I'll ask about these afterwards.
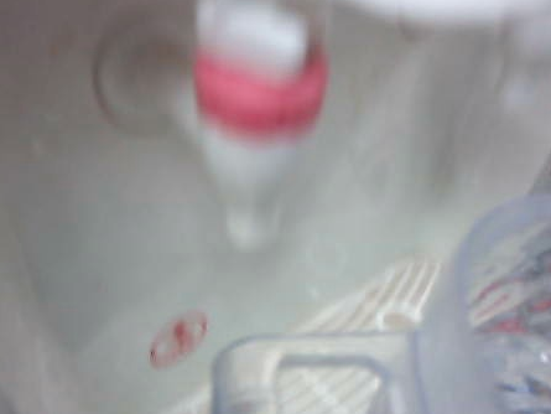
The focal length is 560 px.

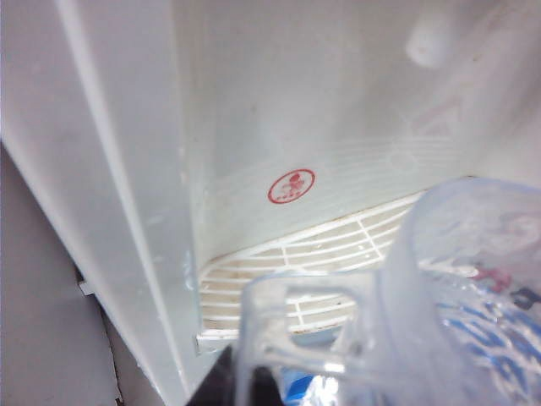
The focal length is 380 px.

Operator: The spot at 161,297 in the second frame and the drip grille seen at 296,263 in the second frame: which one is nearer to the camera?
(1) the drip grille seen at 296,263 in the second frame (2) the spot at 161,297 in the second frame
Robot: (2) the spot at 161,297 in the second frame
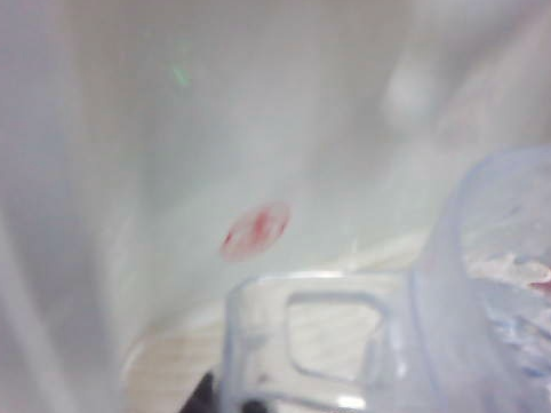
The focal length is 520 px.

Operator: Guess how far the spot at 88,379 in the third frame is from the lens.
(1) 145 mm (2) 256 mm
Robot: (1) 145 mm
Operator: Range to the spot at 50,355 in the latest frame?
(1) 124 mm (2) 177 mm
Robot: (1) 124 mm
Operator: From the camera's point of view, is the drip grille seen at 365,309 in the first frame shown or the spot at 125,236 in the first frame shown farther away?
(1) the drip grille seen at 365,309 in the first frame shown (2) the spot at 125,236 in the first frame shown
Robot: (1) the drip grille seen at 365,309 in the first frame shown
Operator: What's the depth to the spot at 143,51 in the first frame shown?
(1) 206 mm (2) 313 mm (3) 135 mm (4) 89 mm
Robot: (3) 135 mm
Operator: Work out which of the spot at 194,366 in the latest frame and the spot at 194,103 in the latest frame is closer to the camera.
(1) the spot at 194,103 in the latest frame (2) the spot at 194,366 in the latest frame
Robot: (1) the spot at 194,103 in the latest frame
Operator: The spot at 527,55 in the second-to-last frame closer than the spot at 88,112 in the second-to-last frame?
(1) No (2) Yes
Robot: (1) No
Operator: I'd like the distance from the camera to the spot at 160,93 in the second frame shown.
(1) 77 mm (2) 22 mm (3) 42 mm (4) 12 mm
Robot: (1) 77 mm
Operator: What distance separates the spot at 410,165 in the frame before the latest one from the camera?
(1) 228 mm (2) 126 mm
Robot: (1) 228 mm
